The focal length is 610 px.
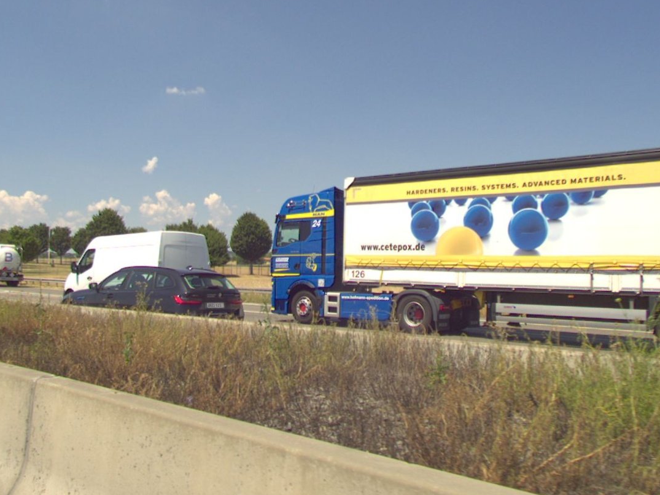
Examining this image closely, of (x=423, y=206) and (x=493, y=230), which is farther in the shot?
(x=423, y=206)

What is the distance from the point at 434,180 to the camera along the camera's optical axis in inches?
597

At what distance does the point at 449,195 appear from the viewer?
49.0ft

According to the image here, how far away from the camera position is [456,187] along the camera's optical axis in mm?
14833

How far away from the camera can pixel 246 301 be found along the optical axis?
10254mm

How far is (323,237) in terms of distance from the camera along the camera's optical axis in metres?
17.3

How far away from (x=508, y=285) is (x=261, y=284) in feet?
19.6

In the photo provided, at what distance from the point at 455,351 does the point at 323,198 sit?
283 inches

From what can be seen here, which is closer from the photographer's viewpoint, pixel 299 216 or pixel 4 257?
pixel 299 216

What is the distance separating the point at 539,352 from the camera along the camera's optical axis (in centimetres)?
1235

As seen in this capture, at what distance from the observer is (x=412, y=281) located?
1541cm

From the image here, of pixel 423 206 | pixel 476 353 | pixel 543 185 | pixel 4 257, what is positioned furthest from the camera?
pixel 4 257

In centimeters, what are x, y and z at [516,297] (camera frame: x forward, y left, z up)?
(1414, -419, -110)

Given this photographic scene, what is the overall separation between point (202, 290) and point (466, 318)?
22.3 ft

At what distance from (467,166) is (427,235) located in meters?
1.87

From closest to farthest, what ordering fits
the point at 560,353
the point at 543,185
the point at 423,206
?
the point at 560,353, the point at 543,185, the point at 423,206

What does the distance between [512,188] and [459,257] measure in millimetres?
1954

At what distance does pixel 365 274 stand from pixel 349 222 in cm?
159

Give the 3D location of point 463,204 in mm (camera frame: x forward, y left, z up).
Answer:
(14655, -3132, 987)

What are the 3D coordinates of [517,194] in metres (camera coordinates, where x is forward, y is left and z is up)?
(13.92, -4.17, 1.15)

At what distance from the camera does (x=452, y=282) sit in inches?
586

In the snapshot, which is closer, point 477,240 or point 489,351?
point 489,351

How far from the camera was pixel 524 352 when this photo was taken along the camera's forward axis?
39.0ft
